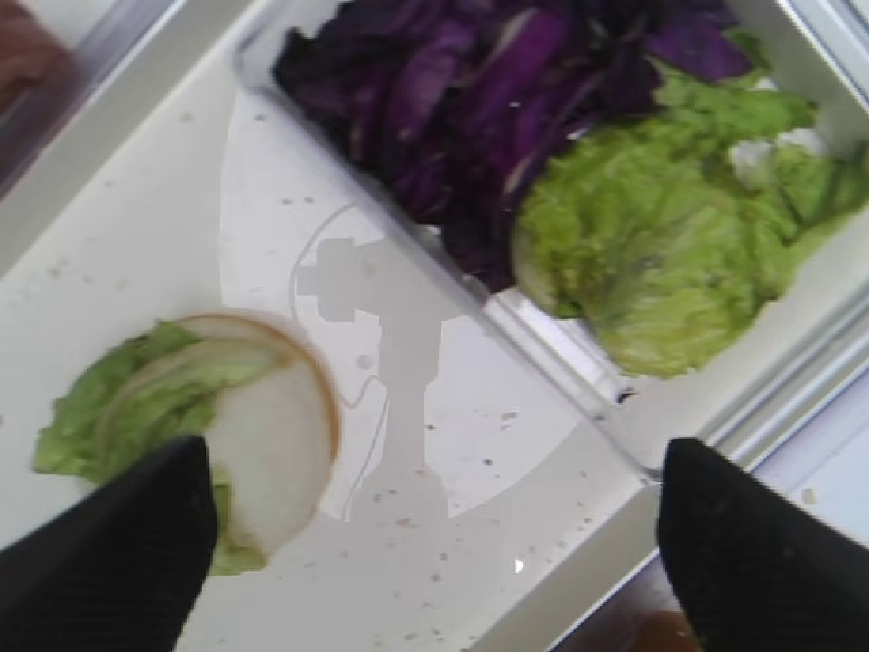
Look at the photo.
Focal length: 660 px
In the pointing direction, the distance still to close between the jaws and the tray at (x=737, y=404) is 131 millimetres.
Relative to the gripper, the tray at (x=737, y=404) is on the right.
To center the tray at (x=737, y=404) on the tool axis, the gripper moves 119 millimetres to the right and 59 millimetres down.
